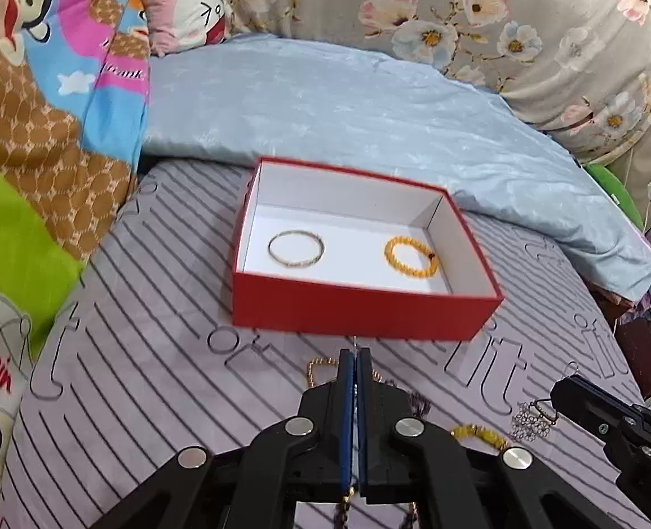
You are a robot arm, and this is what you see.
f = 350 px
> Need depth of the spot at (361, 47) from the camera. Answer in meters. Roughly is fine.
about 1.02 meters
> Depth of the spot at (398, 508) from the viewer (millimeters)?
about 197 millimeters
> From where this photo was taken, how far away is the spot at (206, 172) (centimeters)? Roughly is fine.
about 43 centimeters
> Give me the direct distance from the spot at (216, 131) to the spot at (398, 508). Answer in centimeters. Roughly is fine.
about 48 centimeters
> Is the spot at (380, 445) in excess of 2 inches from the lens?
yes
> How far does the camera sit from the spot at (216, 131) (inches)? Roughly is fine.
about 17 inches
